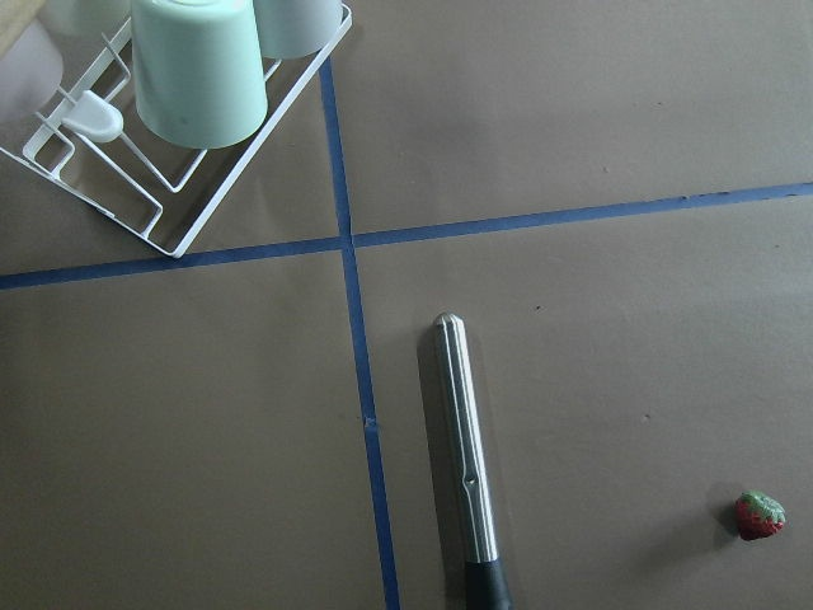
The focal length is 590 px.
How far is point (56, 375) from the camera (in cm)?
41.3
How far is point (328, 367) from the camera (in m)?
0.428
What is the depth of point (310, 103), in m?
0.445
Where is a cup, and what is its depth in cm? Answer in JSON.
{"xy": [198, 79], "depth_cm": 30.8}
